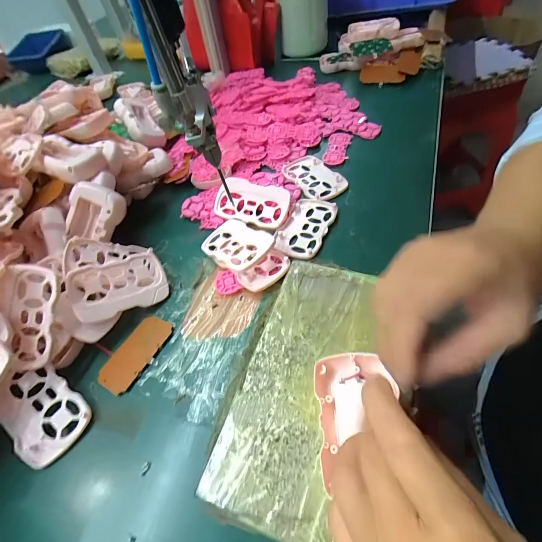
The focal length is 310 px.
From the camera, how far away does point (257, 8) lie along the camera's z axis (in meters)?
0.560

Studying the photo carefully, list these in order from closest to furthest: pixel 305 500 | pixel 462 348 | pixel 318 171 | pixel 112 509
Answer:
pixel 462 348, pixel 305 500, pixel 112 509, pixel 318 171

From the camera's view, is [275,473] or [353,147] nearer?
[275,473]

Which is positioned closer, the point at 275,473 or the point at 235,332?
the point at 275,473

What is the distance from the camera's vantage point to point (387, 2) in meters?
0.809

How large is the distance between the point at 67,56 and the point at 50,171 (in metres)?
0.525

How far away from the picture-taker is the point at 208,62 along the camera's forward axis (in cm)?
62.3

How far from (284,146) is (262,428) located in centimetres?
38.1

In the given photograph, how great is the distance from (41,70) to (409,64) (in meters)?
0.836

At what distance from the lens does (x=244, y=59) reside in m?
0.616

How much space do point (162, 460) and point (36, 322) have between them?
0.528ft

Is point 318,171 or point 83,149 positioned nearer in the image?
point 83,149

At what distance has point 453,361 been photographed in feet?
0.559

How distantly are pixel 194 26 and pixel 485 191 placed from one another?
3.433 feet

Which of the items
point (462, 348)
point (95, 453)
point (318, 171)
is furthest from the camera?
point (318, 171)

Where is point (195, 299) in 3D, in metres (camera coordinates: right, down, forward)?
(-0.079, 0.029, 0.328)

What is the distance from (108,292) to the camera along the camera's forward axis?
305 mm

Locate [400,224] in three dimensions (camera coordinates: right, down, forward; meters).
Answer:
(0.145, -0.052, 0.352)

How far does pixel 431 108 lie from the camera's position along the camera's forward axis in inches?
19.68

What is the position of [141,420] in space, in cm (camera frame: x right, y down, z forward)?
(-10.8, 12.4, 26.2)

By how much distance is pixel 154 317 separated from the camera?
0.318 m

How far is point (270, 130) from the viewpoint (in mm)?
475
